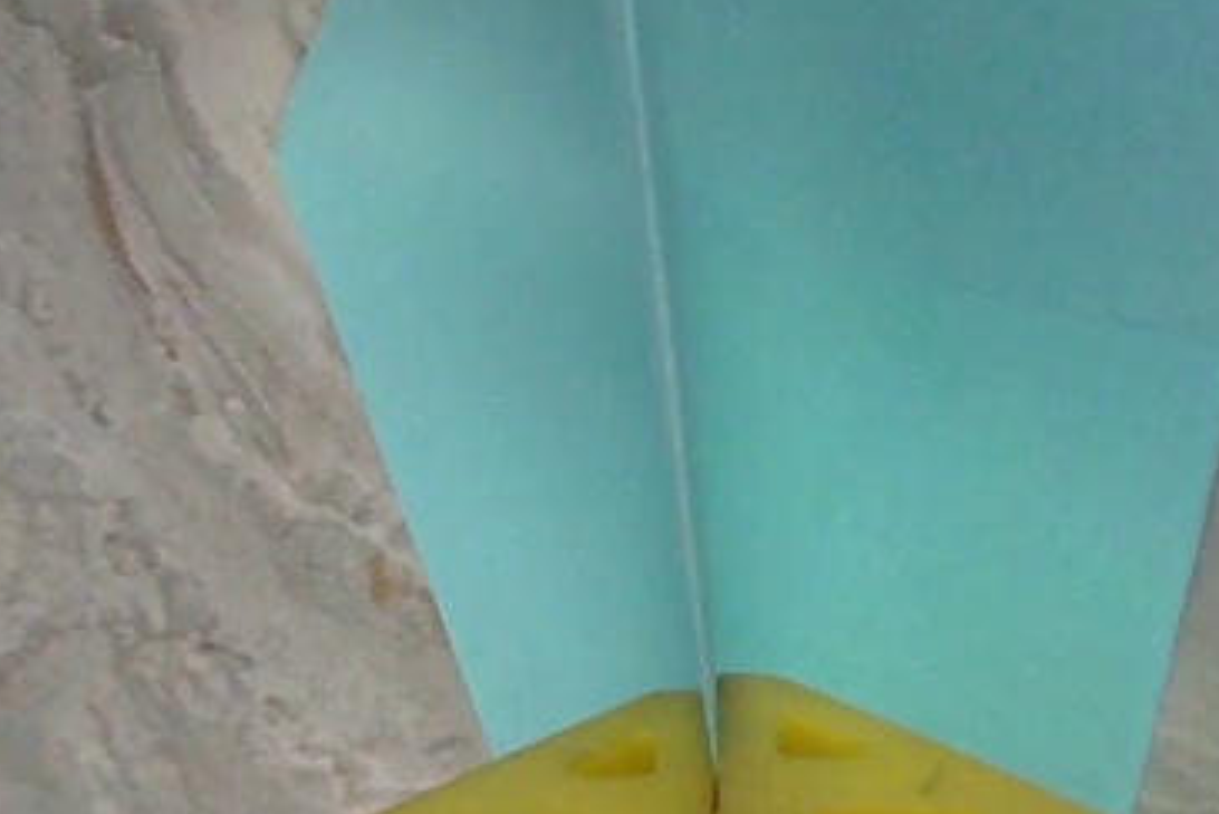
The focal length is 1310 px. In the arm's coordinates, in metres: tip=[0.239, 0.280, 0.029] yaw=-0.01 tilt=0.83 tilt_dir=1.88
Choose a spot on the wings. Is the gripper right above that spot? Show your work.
Wings: at (966, 55)
Spot straight below the gripper: (770, 745)
Error right in the picture ≈ 0.021 m
Error up in the picture ≈ 0.056 m
Picture right, in the arm's axes = (cos(yaw), sin(yaw)) = (cos(-0.01), sin(-0.01)) = (1.000, -0.010)
Picture up, in the arm's axes = (-sin(yaw), cos(yaw)) = (0.010, 1.000)
Move = error right × picture right + error up × picture up = 0.021 × (1.000, -0.010) + 0.056 × (0.010, 1.000) = (0.022, 0.056) m
Goal = tip + move = (0.239, 0.280) + (0.022, 0.056) = (0.261, 0.336) m
Length of the move = √(0.022² + 0.056²) = 0.060 m
Lined up (within 0.02 m)? 0.060 ≥ 0.02, so no
